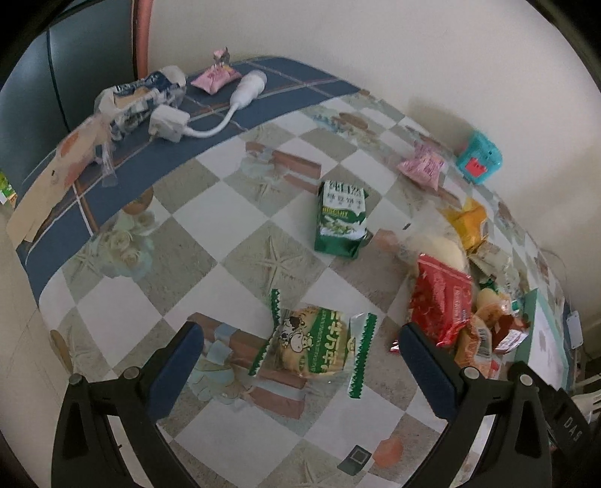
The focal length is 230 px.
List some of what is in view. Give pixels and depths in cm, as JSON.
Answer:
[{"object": "green-edged cow-print snack packet", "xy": [316, 347], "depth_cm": 14.2}, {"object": "checked worktop", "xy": [124, 300], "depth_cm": 14.1}]

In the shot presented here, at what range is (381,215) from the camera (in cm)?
23.9

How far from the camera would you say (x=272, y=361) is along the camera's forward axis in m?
0.150

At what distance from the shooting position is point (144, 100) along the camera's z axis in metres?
0.177

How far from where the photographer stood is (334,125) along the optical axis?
0.307 metres

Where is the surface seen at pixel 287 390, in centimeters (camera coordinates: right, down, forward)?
(-0.8, 9.3, 14.3)

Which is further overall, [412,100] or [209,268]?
[412,100]

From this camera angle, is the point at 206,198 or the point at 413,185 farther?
the point at 413,185

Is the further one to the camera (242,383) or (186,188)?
(186,188)

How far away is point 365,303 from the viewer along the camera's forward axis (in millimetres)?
188

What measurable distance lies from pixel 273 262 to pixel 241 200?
6.9 centimetres

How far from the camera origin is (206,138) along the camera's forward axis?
0.237 m

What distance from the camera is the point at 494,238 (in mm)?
292

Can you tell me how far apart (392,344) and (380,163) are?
23.5cm

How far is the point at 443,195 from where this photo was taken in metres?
0.297

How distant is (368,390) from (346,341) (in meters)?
0.053

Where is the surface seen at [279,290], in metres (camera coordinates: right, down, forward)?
(-0.016, 0.025, 0.176)

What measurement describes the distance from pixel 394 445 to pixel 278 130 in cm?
36.9
